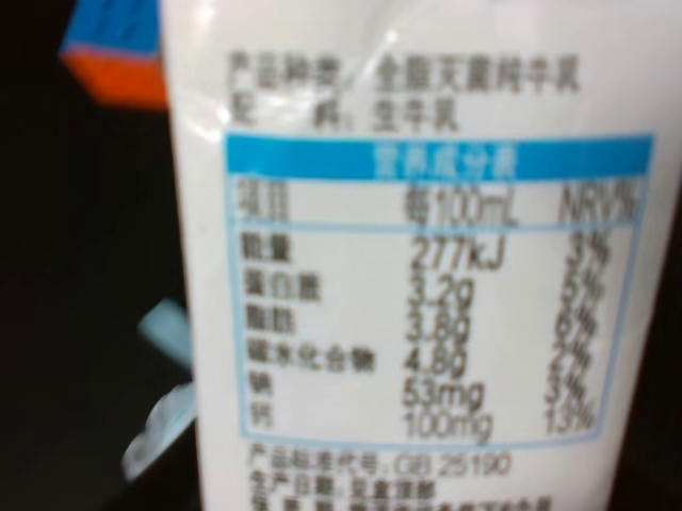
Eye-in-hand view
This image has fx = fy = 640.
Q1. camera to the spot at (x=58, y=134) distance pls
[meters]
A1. 0.404 meters

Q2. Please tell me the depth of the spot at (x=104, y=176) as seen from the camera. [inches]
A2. 15.5 inches

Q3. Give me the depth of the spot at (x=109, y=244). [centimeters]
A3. 38.1 centimeters

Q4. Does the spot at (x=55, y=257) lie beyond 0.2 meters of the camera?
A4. Yes

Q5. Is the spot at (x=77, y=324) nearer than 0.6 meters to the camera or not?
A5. Yes

